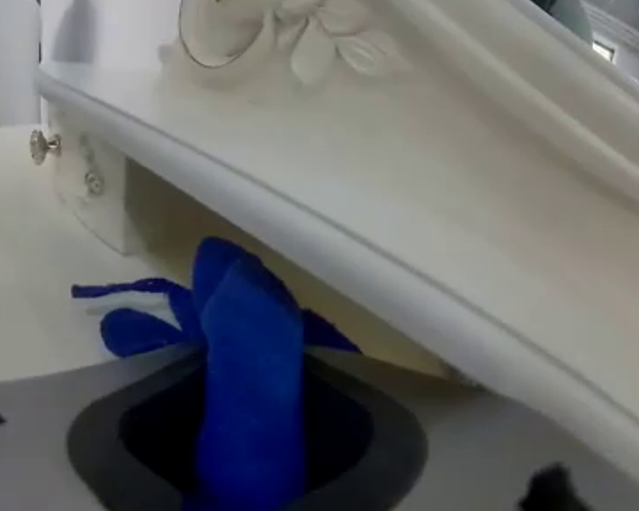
What distance is the blue cloth located at (x=245, y=380) from the camera at? [m]
0.085 meters.

Between pixel (x=32, y=13) and pixel (x=34, y=361), which is at greater depth?
Probably pixel (x=32, y=13).

Which of these two is further from the camera: pixel (x=15, y=343), pixel (x=336, y=68)?
It's pixel (x=336, y=68).

